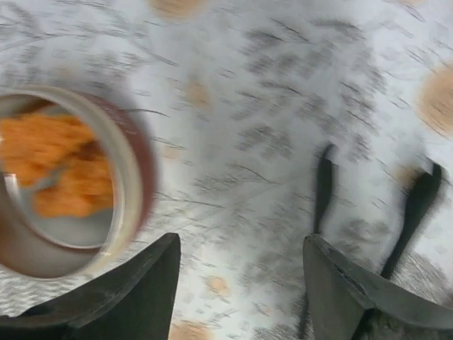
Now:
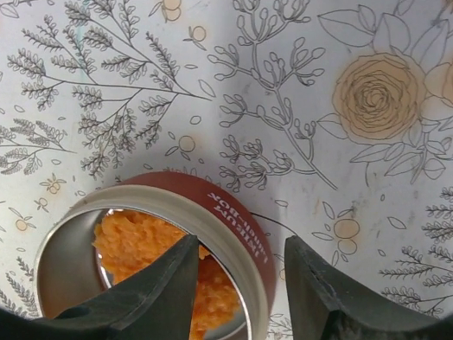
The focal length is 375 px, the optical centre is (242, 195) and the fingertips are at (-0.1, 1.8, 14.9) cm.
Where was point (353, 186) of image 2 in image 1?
[187, 57]
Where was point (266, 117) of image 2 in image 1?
[111, 31]
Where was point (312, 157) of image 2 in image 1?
[152, 48]
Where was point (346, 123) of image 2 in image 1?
[165, 13]
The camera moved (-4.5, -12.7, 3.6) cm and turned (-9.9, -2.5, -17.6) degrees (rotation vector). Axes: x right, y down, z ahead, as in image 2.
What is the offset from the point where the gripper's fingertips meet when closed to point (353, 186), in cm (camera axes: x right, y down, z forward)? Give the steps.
In image 1: (187, 57)
Lens distortion: small
Without the rotation = (187, 57) rotated by (9.9, 2.5, 17.6) degrees = (258, -30)
Disparity in y = -30 - 186 = -216 px
Pixels from centre = -30 - 195 = -225 px
Depth = (focal length * move down - pixels from centre * move ahead) / disparity = (375 * (-12.7) - (-225) * 3.6) / (-216) = (-4762.5 - (-810)) / (-216) = -3952.5 / (-216) = 18.3 cm
Right of the camera = (x - centre x) * depth / focal length = (353 - 242) * 18.3 / 375 = 5.4 cm
Down from the camera = (y - centre y) * depth / focal length = (186 - 195) * 18.3 / 375 = -0.4 cm
From the fingertips = (right, down, depth) - fingertips = (5.4, -0.4, 18.3) - (-0.1, 1.8, 14.9) = (5.5, -2.2, 3.4) cm
Is that point where the fingertips would close? no
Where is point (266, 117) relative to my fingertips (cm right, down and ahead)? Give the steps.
In image 1: (111, 31)
Lens distortion: small
Without the rotation = (111, 31) rotated by (9.9, 2.5, 17.6) degrees = (187, -84)
Disparity in y = -84 - 117 = -201 px
Pixels from centre = -84 - 195 = -279 px
Depth = (focal length * move down - pixels from centre * move ahead) / disparity = (375 * (-12.7) - (-279) * 3.6) / (-201) = (-4762.5 - (-1004.4)) / (-201) = -3758.1 / (-201) = 18.7 cm
Right of the camera = (x - centre x) * depth / focal length = (266 - 242) * 18.7 / 375 = 1.2 cm
Down from the camera = (y - centre y) * depth / focal length = (117 - 195) * 18.7 / 375 = -3.9 cm
From the fingertips = (right, down, depth) - fingertips = (1.2, -3.9, 18.7) - (-0.1, 1.8, 14.9) = (1.3, -5.7, 3.8) cm
Is that point where the fingertips would close? no
